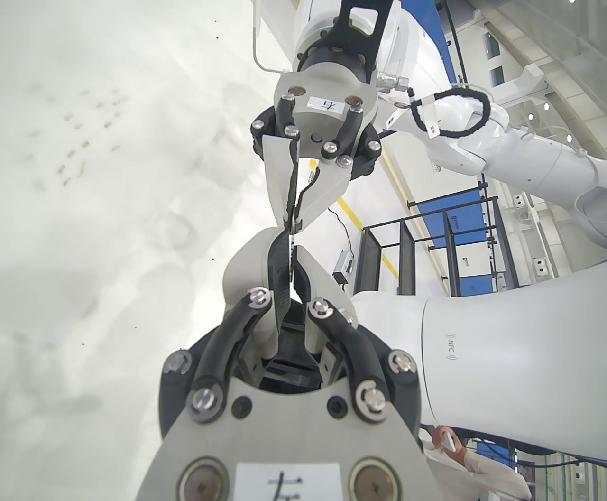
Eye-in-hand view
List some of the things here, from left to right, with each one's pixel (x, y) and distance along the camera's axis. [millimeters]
- black metal frame: [367, 274]; 2017 mm
- blue panel: [425, 12]; 1744 mm
- blue panel: [465, 218]; 3195 mm
- blue panel: [478, 285]; 3622 mm

